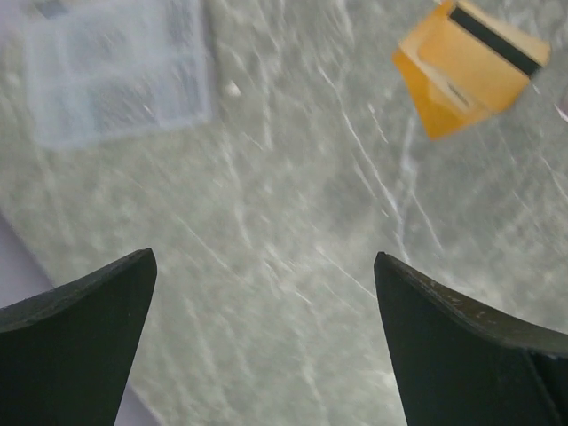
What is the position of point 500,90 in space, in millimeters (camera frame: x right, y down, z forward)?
(177, -101, 313)

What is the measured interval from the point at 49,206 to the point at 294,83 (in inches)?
13.07

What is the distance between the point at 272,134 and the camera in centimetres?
37.6

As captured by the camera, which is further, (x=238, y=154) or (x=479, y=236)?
(x=238, y=154)

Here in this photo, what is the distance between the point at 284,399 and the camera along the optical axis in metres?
0.395

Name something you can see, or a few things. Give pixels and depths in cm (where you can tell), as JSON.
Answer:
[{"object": "clear plastic compartment box", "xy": [118, 71]}, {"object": "orange-gold cards", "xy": [471, 67], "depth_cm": 31.8}]

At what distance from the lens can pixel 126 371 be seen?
0.123 meters

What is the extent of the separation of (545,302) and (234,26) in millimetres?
377

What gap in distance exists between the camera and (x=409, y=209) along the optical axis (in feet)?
1.133

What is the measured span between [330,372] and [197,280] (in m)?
0.167

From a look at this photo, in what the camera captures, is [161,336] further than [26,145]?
No

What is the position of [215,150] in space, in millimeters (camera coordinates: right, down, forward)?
(-71, -64, 394)

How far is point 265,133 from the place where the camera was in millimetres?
377

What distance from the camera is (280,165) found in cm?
37.6

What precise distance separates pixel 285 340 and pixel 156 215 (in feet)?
0.632

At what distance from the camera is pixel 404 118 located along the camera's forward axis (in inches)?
13.41

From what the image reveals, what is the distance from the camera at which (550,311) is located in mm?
320

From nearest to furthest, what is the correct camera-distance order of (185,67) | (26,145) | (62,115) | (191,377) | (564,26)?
(564,26) < (185,67) < (62,115) < (191,377) < (26,145)
